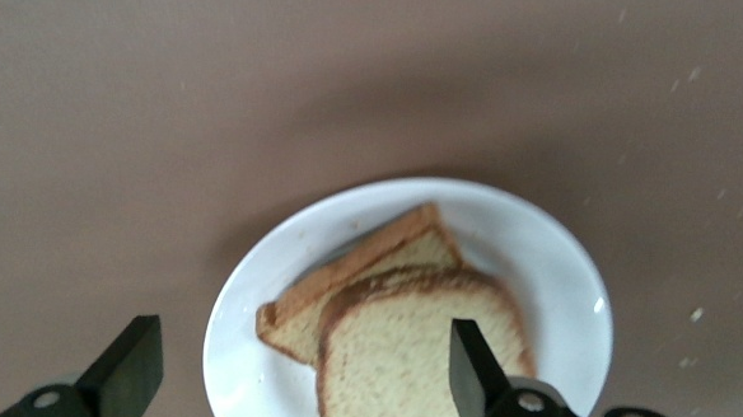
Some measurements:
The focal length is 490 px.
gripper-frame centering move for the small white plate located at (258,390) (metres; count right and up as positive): -0.035, -0.086
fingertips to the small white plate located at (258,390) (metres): 0.137
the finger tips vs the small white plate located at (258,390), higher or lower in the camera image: higher
